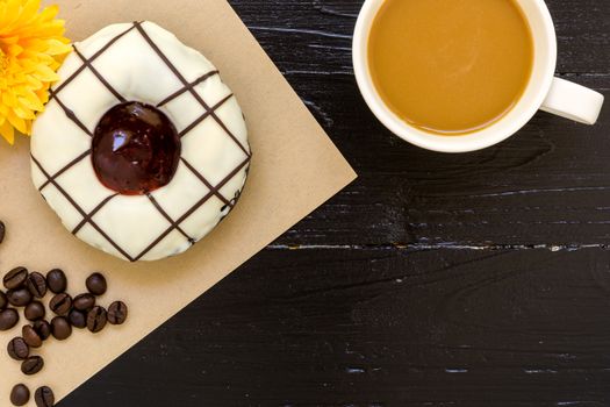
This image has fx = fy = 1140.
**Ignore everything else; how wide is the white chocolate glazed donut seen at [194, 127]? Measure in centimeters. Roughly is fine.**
9

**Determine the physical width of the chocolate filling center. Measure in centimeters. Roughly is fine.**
3

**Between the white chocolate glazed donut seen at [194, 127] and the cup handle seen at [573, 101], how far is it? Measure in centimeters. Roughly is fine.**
15

